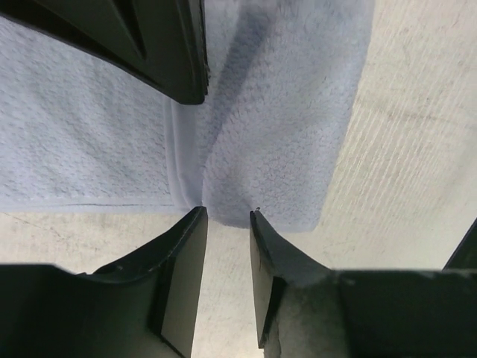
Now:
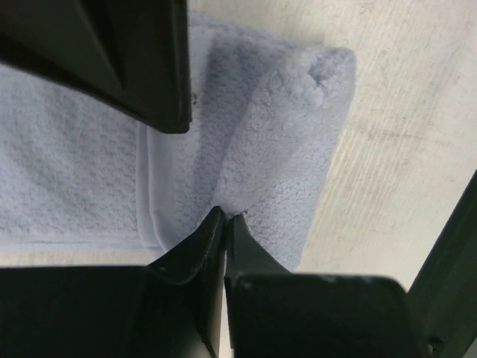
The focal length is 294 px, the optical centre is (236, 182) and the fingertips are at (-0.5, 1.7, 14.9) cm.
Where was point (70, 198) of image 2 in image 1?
[113, 165]
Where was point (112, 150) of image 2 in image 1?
[144, 122]
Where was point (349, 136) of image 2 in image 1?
[367, 115]
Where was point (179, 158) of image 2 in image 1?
[201, 126]
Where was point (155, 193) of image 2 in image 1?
[180, 158]
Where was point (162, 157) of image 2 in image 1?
[185, 126]
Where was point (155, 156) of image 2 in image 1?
[178, 124]
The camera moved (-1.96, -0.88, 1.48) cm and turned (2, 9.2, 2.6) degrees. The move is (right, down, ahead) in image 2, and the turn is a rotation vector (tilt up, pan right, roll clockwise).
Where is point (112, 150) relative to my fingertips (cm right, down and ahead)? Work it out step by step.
Match in image 1: (144, 122)
Lens distortion: small
With the camera's turn undone = (144, 122) rotated by (-2, -9.2, -2.6) degrees = (87, 135)
Parallax in x = 87 − 112 = -25 px
Pixels from centre = 87 − 236 = -149 px
Depth = (focal length × move right − pixels from centre × move ahead) ÷ parallax = (294 × (-1.96) − (-149) × 1.48) ÷ (-25) = (-576.24 − (-220.52)) ÷ (-25) = -355.72 ÷ (-25) = 14.2 cm
Right of the camera = (x − centre x) × depth ÷ focal length = (112 − 236) × 14.2 ÷ 294 = -6.0 cm
Down from the camera = (y − centre y) × depth ÷ focal length = (150 − 182) × 14.2 ÷ 294 = -1.5 cm
From the fingertips = (right, down, depth) − fingertips = (-6.0, -1.5, 14.2) − (-0.5, 1.7, 14.9) = (-5.5, -3.2, -0.7) cm
Would the fingertips close on that exact spot? no
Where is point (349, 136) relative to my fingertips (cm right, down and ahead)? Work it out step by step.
Match in image 1: (367, 115)
Lens distortion: small
With the camera's turn undone = (367, 115) rotated by (-2, -9.2, -2.6) degrees = (310, 125)
Parallax in x = 310 − 349 = -39 px
Pixels from centre = 310 − 236 = 74 px
Depth = (focal length × move right − pixels from centre × move ahead) ÷ parallax = (294 × (-1.96) − 74 × 1.48) ÷ (-39) = (-576.24 − 109.52) ÷ (-39) = -685.76 ÷ (-39) = 17.6 cm
Right of the camera = (x − centre x) × depth ÷ focal length = (349 − 236) × 17.6 ÷ 294 = 6.8 cm
Down from the camera = (y − centre y) × depth ÷ focal length = (136 − 182) × 17.6 ÷ 294 = -2.8 cm
From the fingertips = (right, down, depth) − fingertips = (6.8, -2.8, 17.6) − (-0.5, 1.7, 14.9) = (7.3, -4.5, 2.7) cm
Would the fingertips close on that exact spot? no
